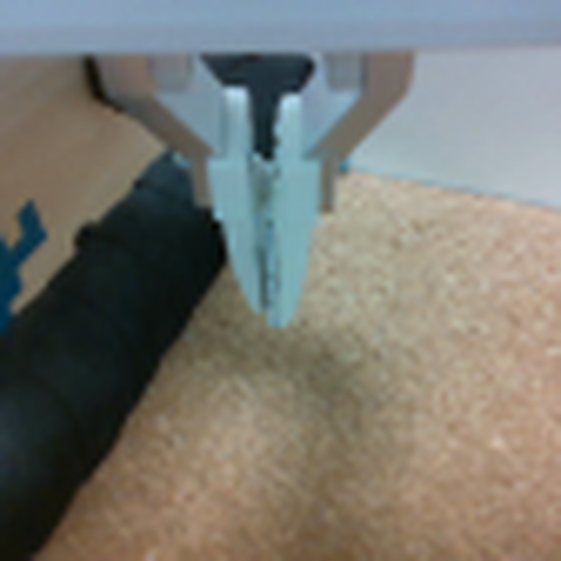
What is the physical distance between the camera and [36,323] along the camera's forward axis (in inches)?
11.35

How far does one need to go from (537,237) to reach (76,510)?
273 mm

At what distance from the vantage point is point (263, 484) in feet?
0.954

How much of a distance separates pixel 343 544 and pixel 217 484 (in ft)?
0.187

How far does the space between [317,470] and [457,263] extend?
14.6 cm

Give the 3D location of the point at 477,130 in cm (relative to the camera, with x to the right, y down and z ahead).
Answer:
(10.8, -8.6, 40.1)

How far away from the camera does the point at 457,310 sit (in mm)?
356

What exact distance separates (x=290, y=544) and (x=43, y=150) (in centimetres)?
19.1

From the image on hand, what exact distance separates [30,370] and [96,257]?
0.205ft

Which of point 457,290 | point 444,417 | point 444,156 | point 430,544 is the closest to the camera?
point 430,544

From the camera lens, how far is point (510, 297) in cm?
36.0

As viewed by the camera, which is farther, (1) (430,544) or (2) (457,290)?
(2) (457,290)

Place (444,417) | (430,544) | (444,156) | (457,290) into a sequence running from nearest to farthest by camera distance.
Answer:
1. (430,544)
2. (444,417)
3. (457,290)
4. (444,156)

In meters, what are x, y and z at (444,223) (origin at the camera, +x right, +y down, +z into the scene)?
(0.090, -0.033, 0.402)

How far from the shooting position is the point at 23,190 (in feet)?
0.960

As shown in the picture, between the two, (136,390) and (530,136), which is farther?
(530,136)

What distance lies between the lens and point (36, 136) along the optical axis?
0.968 ft

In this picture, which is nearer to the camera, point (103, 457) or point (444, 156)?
point (103, 457)

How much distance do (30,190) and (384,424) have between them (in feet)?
0.596

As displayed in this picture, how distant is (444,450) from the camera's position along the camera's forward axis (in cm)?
29.9

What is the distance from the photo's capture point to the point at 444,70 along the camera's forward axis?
0.389 metres

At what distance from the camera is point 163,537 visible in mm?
275

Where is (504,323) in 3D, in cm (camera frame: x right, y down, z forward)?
(10.7, 2.1, 34.8)
